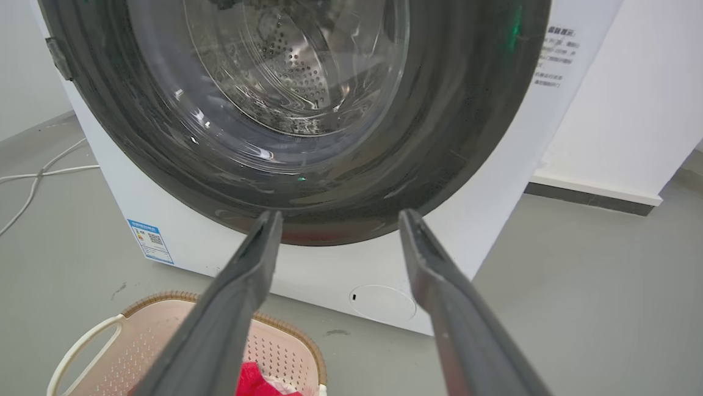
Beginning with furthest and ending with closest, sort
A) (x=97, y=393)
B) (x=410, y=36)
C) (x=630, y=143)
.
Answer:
(x=630, y=143) > (x=97, y=393) > (x=410, y=36)

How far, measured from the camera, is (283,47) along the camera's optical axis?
1.199 feet

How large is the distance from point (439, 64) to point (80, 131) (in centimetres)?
147.5

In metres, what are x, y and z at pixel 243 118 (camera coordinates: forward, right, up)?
(0.410, -0.149, 0.111)

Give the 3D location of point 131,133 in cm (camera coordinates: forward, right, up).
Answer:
(38.7, -29.7, 8.7)

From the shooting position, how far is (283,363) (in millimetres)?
432

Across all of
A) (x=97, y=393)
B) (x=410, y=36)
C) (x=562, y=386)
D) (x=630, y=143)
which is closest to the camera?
(x=410, y=36)

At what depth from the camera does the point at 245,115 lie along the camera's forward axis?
0.41 m

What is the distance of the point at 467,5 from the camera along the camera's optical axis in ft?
0.76

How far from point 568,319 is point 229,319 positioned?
798 millimetres

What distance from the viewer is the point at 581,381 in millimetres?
550

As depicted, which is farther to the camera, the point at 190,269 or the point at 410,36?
the point at 190,269

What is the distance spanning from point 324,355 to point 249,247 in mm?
526

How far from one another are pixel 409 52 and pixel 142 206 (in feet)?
1.74

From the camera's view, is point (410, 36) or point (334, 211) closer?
point (410, 36)

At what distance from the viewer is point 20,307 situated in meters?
0.55

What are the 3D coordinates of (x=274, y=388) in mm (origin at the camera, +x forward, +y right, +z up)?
(453, -120, -295)

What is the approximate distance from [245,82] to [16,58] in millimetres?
1109

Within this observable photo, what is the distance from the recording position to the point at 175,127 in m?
0.39

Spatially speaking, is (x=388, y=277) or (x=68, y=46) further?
(x=388, y=277)

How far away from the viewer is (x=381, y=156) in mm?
339

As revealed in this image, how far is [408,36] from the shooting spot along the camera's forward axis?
0.27 m

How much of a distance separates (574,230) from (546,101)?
798mm
